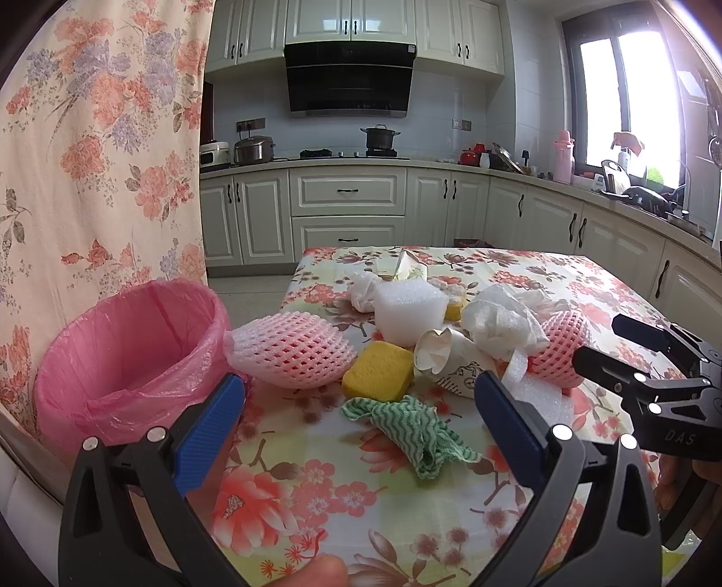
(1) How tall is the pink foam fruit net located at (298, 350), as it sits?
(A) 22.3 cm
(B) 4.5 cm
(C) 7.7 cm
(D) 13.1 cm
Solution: (C)
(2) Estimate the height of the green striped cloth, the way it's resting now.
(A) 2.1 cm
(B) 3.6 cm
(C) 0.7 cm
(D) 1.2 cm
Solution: (B)
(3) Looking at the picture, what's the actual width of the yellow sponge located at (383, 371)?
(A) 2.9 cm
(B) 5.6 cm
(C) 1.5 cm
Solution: (B)
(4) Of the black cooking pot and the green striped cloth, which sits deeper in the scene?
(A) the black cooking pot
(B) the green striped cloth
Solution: (A)
